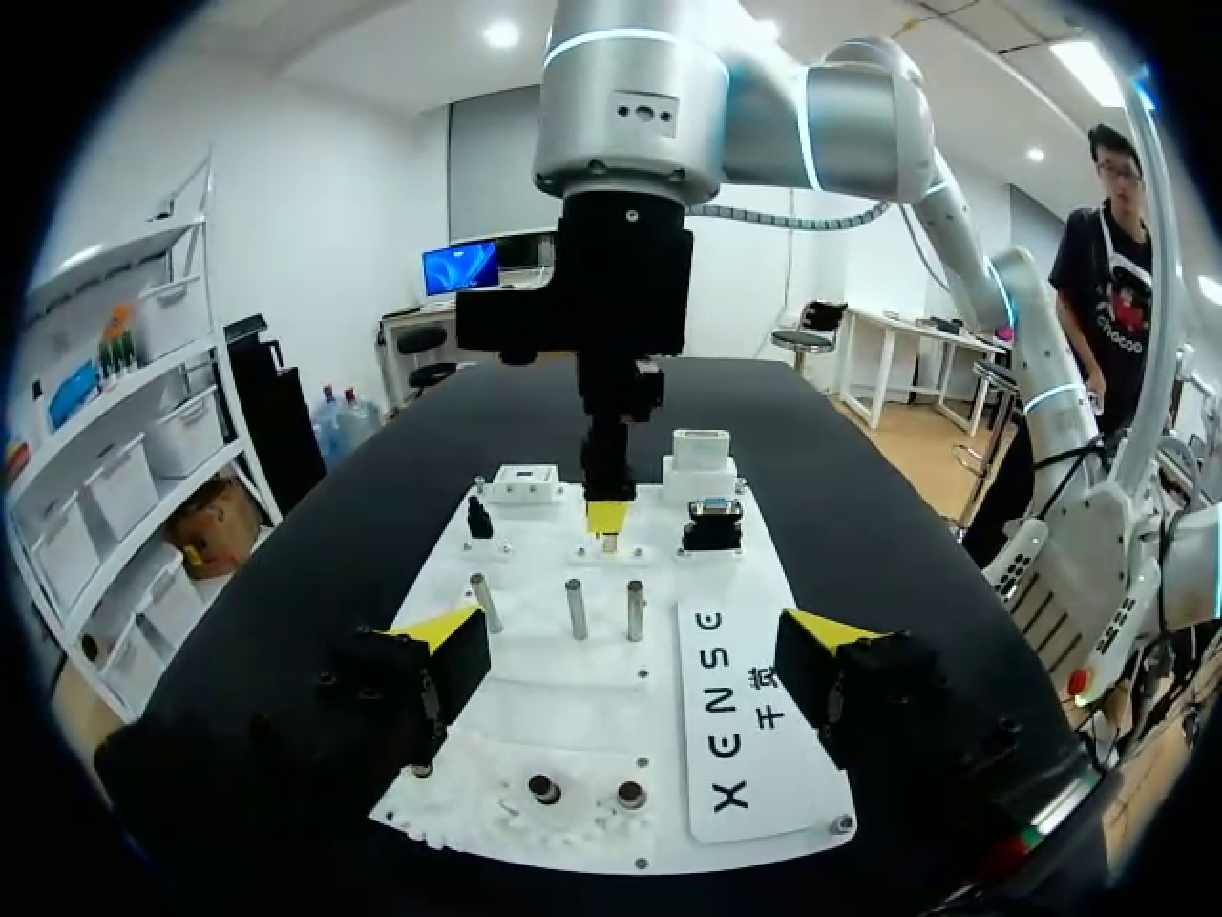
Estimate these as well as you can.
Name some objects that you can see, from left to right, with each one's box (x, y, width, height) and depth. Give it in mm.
white assembly board: [370, 483, 485, 392], 168 mm
computer monitor: [422, 241, 78, 55], 2549 mm
white connector block: [483, 464, 78, 40], 325 mm
metal peg: [527, 774, 34, 32], 99 mm
metal peg: [565, 579, 23, 61], 188 mm
metal peg: [628, 581, 17, 61], 189 mm
white connector block: [663, 430, 76, 76], 320 mm

